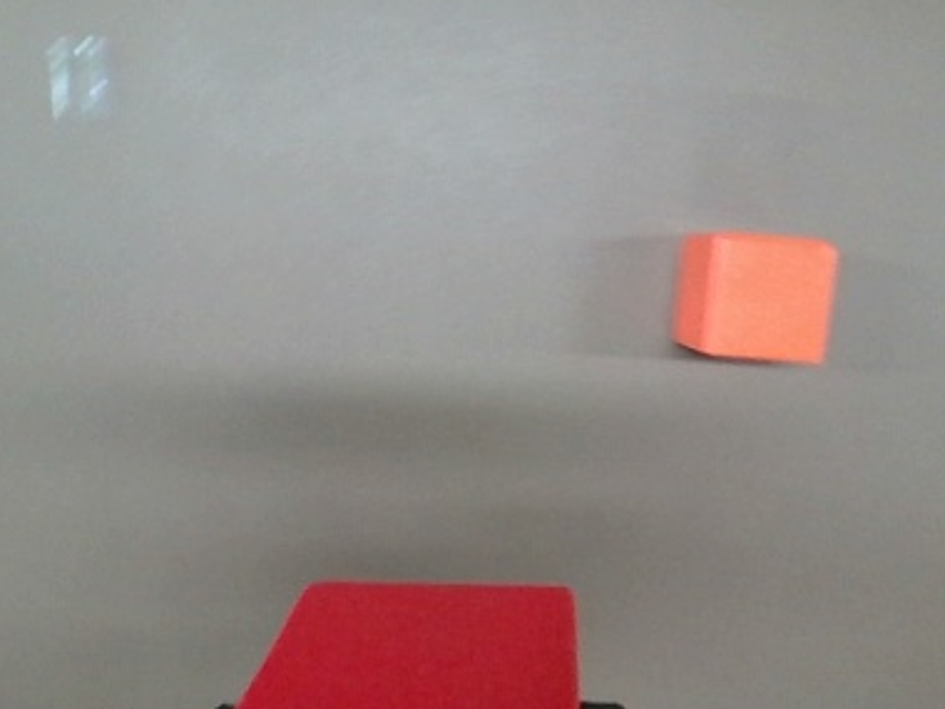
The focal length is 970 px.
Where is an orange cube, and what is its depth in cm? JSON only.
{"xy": [752, 289], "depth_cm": 38.5}
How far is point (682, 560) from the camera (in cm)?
45.1
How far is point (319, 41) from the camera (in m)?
0.400
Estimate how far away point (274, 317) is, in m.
0.417
